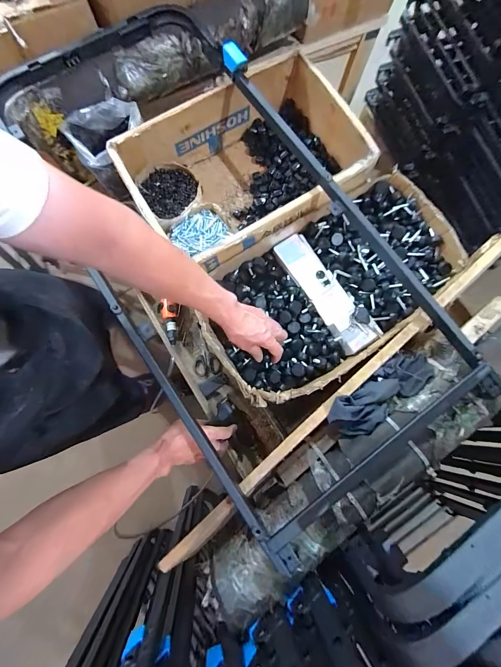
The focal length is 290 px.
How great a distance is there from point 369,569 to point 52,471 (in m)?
1.097

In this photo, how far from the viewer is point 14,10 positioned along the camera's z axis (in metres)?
0.554

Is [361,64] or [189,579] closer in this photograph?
[189,579]

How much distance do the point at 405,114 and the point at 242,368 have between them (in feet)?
5.076

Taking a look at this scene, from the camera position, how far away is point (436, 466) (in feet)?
1.724

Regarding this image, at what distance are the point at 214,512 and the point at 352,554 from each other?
22.4 centimetres

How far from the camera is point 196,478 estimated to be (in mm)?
1343

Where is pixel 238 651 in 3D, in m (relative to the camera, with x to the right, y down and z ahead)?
(-0.018, 0.513, 0.510)

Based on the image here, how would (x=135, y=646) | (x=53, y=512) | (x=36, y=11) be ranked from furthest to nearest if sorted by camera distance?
1. (x=36, y=11)
2. (x=135, y=646)
3. (x=53, y=512)

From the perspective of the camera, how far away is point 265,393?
573 mm

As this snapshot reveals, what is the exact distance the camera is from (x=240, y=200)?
783 millimetres

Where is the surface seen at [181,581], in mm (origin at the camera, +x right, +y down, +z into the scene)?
(-142, 510, 642)

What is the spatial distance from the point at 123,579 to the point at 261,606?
2.378 ft

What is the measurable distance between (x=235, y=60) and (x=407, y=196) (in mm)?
485

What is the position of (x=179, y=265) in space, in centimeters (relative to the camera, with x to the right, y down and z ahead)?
(-10.6, -10.6, 43.0)

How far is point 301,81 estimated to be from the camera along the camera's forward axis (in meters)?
0.662

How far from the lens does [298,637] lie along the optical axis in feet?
1.483

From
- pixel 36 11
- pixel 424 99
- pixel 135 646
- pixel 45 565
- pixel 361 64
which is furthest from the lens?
pixel 424 99

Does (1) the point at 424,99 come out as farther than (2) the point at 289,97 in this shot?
Yes

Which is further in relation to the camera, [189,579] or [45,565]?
[189,579]

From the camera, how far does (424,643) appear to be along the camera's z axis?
330mm

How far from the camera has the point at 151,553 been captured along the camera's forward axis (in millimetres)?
1062

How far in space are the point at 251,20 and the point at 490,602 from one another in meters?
1.165
